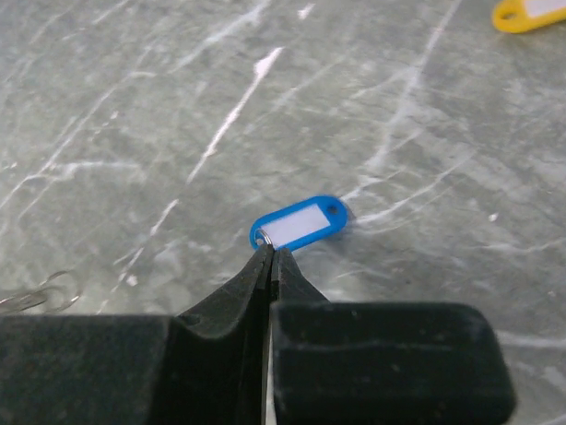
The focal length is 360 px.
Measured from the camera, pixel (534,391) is 0.132 meters away.
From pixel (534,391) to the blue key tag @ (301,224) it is 0.112 meters.
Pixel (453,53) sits 0.163 meters from the camera.
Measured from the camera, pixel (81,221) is 0.280 meters away.
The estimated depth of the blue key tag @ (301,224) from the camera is 0.174 meters.
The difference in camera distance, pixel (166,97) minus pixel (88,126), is -0.041 meters.
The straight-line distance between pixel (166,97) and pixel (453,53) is 0.183 meters.
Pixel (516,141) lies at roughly 0.146 meters from the camera.
